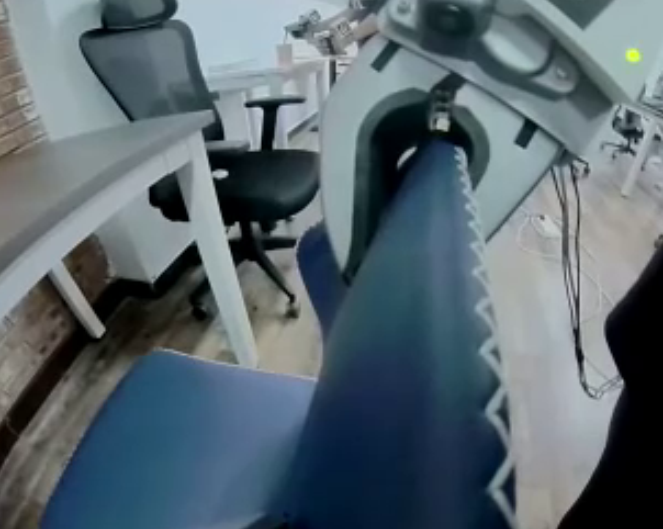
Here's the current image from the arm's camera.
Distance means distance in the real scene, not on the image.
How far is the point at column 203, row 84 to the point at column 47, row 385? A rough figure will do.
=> Approx. 1.3 m.
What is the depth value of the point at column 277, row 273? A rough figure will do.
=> Approx. 1.3 m.
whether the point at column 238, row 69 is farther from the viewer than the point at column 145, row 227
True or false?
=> True.
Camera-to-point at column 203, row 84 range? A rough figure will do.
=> Approx. 1.2 m.
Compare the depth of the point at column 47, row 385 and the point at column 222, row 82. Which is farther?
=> The point at column 222, row 82.
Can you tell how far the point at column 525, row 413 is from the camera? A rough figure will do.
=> Approx. 0.8 m.
